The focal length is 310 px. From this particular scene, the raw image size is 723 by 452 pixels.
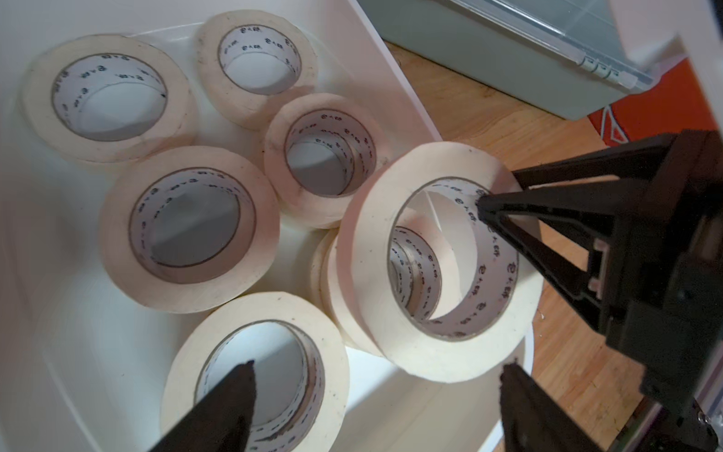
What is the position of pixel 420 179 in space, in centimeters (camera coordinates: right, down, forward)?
(3.2, -2.4, 16.5)

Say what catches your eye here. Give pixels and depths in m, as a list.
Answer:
- held roll (438, 356): 0.162 m

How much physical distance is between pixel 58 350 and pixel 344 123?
257 millimetres

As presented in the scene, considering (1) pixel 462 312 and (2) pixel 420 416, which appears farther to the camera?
(2) pixel 420 416

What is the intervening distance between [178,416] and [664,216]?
0.260 meters

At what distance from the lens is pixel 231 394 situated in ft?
0.283

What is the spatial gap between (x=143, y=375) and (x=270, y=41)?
31.2 cm

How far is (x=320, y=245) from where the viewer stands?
28.1cm

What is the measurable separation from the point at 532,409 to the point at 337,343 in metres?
0.167

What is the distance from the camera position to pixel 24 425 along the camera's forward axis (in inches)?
6.82

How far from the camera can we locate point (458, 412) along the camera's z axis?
0.865ft

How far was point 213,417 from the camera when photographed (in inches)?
3.09

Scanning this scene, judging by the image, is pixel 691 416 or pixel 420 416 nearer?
pixel 420 416

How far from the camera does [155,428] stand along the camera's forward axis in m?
0.248

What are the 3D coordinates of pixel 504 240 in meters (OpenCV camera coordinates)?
(0.088, 0.008, 0.187)

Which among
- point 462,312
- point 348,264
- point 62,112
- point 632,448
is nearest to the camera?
point 348,264

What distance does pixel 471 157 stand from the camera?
17.2 centimetres

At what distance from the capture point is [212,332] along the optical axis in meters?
0.210
